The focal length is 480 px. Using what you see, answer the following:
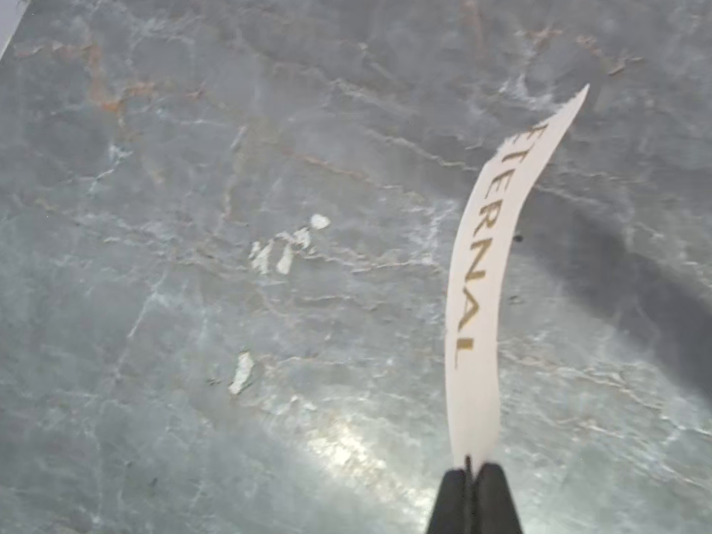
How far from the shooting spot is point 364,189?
0.199 meters

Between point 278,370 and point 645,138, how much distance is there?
0.173 meters

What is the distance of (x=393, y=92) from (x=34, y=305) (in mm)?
185

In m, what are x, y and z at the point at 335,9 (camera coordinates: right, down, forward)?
(-0.008, -0.101, 0.198)

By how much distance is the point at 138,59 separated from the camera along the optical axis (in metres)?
0.228

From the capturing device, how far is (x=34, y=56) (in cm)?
24.5

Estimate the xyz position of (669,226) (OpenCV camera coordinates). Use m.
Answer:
(0.120, -0.014, 0.161)

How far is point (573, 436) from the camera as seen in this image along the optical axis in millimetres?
179

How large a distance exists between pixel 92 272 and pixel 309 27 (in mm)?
139

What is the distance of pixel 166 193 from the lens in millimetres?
228

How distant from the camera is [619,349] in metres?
0.171

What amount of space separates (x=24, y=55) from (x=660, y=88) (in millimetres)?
276

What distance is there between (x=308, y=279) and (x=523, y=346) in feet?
0.303

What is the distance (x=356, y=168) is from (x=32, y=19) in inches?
6.42

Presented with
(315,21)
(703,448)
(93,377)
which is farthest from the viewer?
(93,377)

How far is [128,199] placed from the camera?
234mm

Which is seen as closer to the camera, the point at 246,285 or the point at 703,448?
the point at 703,448

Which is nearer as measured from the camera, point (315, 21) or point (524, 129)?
point (524, 129)

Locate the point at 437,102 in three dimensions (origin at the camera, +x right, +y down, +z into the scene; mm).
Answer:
(33, -62, 187)

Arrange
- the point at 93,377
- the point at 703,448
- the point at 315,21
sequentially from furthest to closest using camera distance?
the point at 93,377, the point at 315,21, the point at 703,448

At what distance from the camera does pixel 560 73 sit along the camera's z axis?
0.170 m

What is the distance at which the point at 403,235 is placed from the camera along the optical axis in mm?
195

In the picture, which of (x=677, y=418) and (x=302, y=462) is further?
(x=302, y=462)
